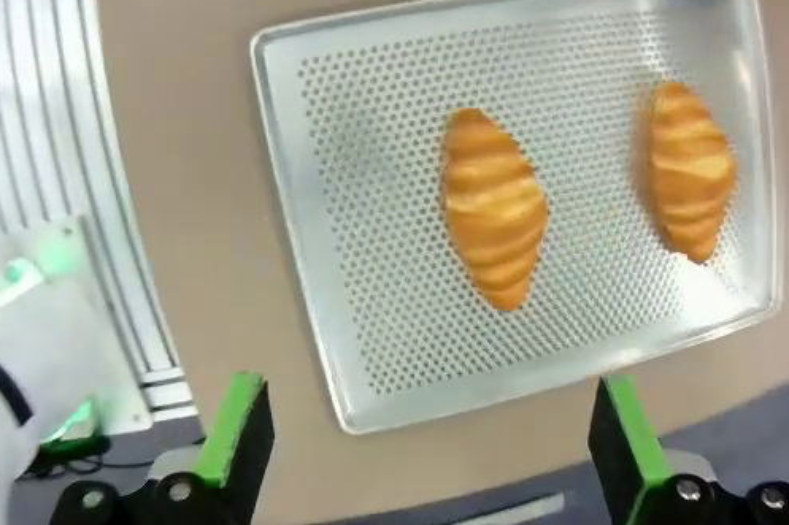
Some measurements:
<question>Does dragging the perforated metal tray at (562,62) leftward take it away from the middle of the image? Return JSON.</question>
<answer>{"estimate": "no"}</answer>
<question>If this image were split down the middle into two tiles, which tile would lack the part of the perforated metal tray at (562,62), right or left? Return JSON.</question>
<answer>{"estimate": "left"}</answer>
